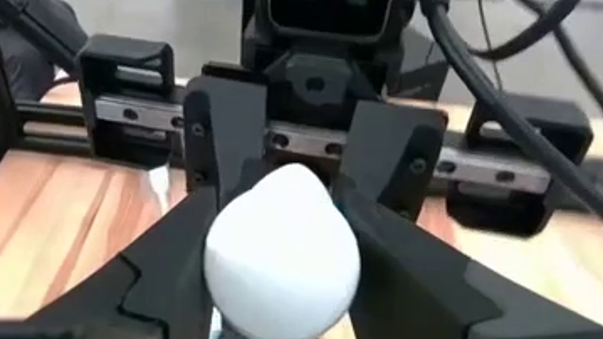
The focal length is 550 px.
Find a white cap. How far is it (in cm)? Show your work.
Location: (283, 250)
Edge pixels: (236, 199), (327, 328)
Size in pixels = √((327 - 236)² + (328 - 199)²) = 158 px
Real size ≈ 2.3 cm
Depth = focal length × real size / size in pixels = 550 × 2.3 / 158 = 8.0 cm
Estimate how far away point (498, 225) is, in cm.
20.3
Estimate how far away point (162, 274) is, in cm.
6.9
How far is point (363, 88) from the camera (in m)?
0.193
